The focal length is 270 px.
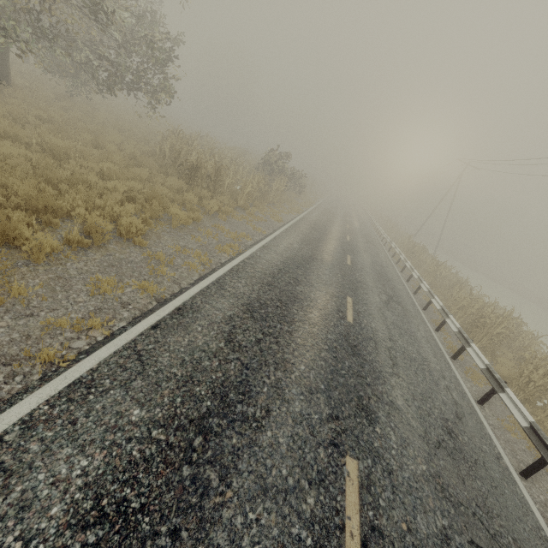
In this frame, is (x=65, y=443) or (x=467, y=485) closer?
(x=65, y=443)

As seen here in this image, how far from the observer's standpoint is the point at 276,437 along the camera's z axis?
358 centimetres

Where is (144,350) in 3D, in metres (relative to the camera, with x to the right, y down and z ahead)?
(-1.86, 1.10, 3.93)

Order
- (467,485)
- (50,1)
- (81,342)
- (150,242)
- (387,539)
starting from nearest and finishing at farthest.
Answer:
(387,539)
(81,342)
(467,485)
(150,242)
(50,1)

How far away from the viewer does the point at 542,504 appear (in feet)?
16.8

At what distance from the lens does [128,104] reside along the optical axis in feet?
93.2

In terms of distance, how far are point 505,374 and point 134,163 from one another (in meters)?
16.6

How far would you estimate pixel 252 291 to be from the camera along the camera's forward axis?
672 centimetres

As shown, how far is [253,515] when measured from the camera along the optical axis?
8.96 feet

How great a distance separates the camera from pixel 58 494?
7.54 feet

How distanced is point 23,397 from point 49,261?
9.47 feet

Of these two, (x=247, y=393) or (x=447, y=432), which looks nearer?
(x=247, y=393)

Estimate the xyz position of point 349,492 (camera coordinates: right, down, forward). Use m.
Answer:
(0.93, 2.68, 3.36)

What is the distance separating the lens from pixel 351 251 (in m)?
15.8

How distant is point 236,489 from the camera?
2.86 m

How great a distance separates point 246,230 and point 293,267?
3.11 metres

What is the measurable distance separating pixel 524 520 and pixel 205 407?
5416mm

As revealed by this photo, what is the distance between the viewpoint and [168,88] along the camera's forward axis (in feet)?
46.7

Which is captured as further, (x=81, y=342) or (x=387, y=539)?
(x=81, y=342)

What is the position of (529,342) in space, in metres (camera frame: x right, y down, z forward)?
(11.27, 3.04, 12.09)

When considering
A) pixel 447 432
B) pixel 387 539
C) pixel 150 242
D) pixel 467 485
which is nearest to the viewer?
pixel 387 539
